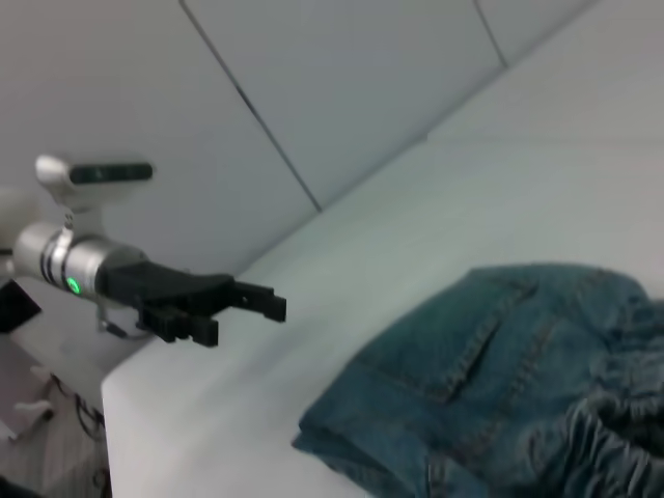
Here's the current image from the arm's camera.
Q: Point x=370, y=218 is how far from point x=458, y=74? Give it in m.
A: ~0.324 m
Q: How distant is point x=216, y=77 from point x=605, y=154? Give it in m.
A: Around 0.507 m, point to point.
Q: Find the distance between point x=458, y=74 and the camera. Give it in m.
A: Somewhere near 1.013 m.
